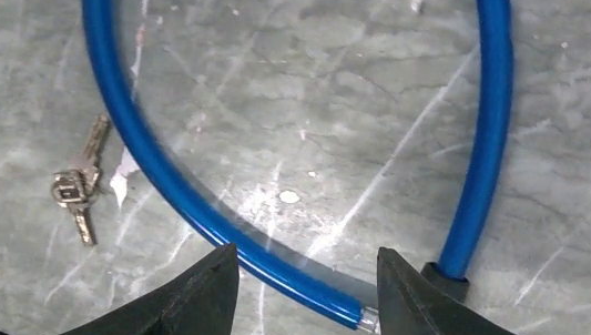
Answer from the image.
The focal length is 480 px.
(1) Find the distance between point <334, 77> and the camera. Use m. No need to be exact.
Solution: 0.20 metres
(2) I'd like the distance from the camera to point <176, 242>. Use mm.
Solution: 238 millimetres
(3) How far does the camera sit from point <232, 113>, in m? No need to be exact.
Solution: 0.22 metres
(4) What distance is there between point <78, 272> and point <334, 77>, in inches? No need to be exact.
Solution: 7 inches
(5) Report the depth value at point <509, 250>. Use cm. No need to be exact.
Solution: 19 centimetres
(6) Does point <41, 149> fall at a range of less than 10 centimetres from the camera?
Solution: No
